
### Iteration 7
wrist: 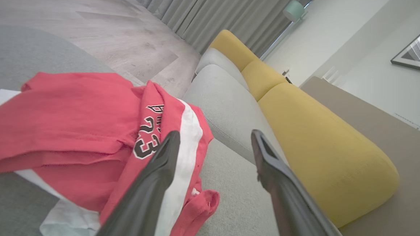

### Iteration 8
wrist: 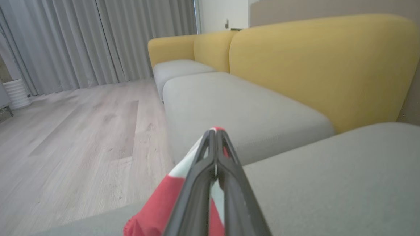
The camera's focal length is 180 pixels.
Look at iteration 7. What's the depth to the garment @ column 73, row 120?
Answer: 13.5cm
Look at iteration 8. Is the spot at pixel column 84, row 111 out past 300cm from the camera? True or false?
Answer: false
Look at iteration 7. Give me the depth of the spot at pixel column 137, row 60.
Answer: 136.7cm
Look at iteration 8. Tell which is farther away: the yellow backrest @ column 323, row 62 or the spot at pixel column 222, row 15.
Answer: the spot at pixel column 222, row 15
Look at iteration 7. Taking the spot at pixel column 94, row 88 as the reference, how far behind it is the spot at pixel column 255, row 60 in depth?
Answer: 245.8cm
